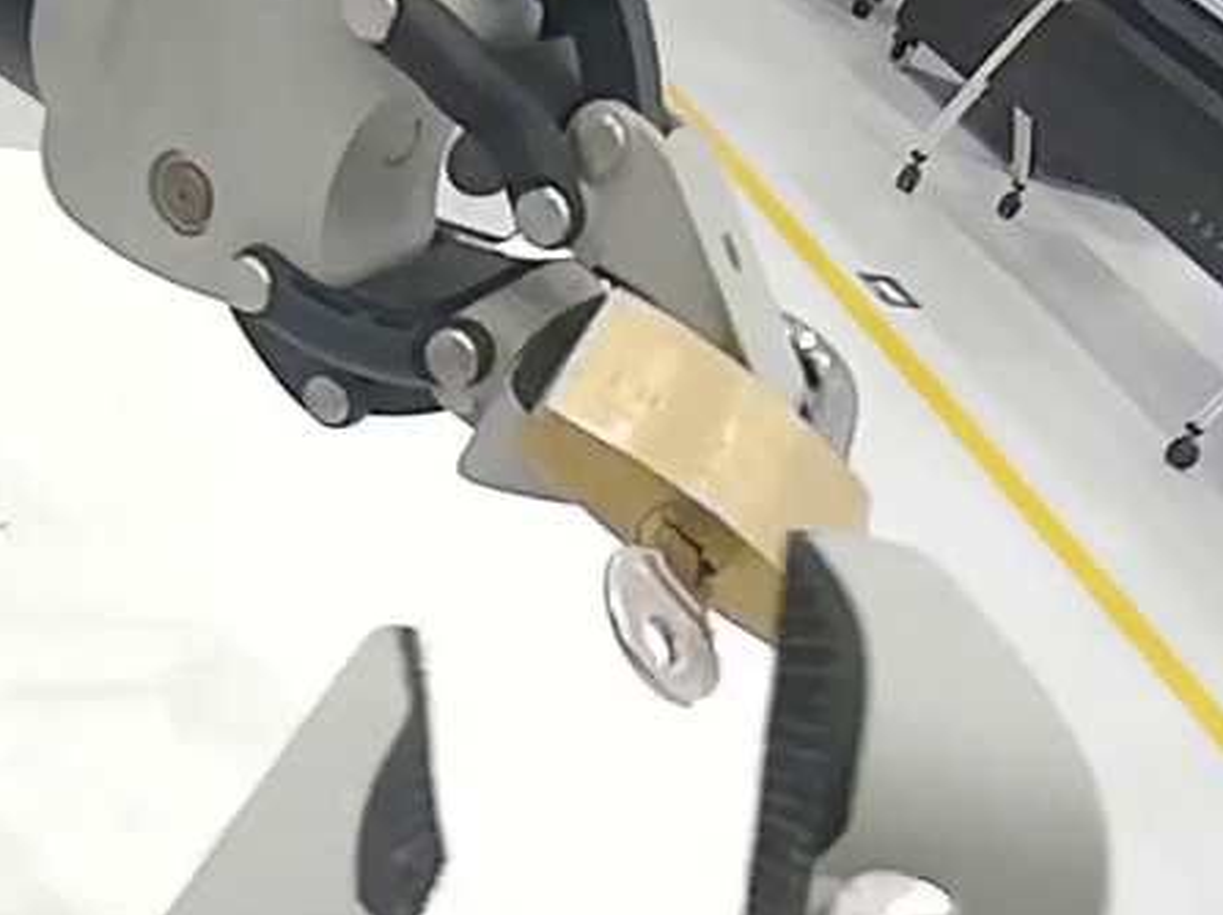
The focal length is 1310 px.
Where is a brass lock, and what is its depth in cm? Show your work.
Pixel: (688, 435)
Edges: (624, 544), (756, 379)
Apparent size = √((756 − 624)² + (544 − 379)²) = 211 px
Physical size ≈ 2.7 cm
Depth = focal length × physical size / apparent size = 1310 × 2.7 / 211 = 16.8 cm
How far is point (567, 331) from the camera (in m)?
0.18
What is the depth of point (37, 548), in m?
0.41
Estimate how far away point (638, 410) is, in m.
0.16
